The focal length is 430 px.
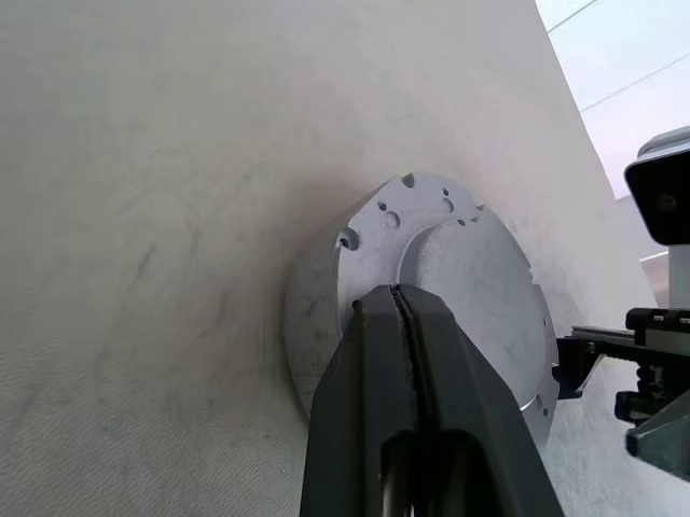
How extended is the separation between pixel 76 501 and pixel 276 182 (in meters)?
0.095

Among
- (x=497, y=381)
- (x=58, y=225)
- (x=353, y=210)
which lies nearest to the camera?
(x=497, y=381)

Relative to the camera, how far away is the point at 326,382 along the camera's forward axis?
0.066 meters

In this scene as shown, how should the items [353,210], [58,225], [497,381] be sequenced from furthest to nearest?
[353,210]
[58,225]
[497,381]

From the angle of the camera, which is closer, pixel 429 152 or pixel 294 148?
pixel 294 148

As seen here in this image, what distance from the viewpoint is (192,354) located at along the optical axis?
0.101 metres

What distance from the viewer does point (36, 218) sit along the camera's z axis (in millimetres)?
87

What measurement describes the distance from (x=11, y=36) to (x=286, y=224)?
79 mm

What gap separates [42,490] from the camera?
75 mm

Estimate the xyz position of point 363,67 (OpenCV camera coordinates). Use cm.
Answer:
(0.7, -9.0, 19.3)

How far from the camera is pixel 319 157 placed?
0.153 meters

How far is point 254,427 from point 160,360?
29 millimetres

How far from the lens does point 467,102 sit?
268 millimetres

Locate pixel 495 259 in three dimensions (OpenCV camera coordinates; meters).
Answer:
(0.048, -0.001, 0.138)

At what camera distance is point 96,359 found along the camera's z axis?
88 millimetres

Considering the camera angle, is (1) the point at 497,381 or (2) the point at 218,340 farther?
(2) the point at 218,340

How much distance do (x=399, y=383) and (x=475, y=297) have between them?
6.8cm

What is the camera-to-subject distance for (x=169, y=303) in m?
0.102

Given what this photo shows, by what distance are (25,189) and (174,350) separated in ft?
0.154

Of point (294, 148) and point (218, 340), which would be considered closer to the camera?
point (218, 340)

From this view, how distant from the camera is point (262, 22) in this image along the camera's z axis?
0.503ft

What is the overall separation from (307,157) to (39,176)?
0.081 metres

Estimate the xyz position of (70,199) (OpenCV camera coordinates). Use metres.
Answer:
(-0.062, -0.014, 0.093)
